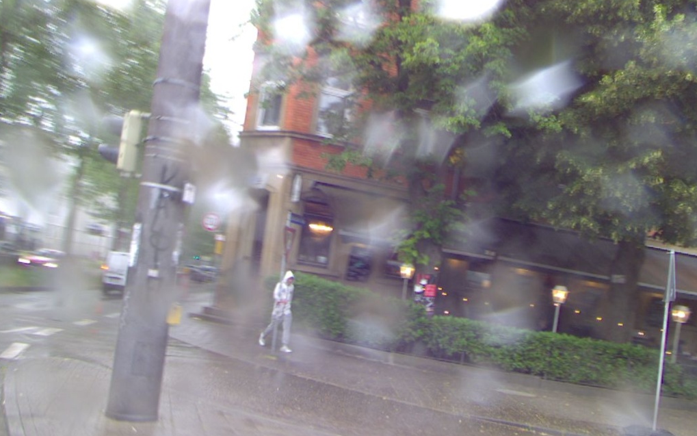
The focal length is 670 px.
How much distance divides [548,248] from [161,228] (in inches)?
643

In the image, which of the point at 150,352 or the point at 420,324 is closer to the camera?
the point at 150,352

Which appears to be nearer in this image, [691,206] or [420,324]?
[691,206]

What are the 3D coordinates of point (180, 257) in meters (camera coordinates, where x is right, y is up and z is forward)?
(-1.67, -0.37, 6.59)

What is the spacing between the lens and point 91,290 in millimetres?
29184

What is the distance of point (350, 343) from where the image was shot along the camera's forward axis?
16043 mm

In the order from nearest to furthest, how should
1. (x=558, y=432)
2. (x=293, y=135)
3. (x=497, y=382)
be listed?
(x=558, y=432)
(x=497, y=382)
(x=293, y=135)

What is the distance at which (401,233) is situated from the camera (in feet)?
50.5

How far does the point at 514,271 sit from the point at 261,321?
27.6ft

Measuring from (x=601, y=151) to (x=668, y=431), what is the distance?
5222 mm

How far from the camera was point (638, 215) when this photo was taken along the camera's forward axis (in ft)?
43.5

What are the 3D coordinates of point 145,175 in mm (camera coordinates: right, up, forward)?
(-1948, 390, 6435)

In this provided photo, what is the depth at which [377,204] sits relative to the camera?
782 inches

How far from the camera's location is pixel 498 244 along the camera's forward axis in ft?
64.5

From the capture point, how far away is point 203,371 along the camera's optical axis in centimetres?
1076

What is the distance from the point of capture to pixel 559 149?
1492cm

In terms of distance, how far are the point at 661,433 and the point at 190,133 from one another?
28.3ft

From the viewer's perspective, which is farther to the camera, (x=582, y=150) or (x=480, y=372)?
(x=480, y=372)

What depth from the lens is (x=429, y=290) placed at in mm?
15674

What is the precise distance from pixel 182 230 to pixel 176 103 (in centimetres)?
117

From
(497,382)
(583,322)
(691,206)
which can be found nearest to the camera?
(691,206)

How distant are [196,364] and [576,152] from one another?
853cm

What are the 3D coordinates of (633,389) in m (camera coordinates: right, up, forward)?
(6.30, -3.68, 15.04)
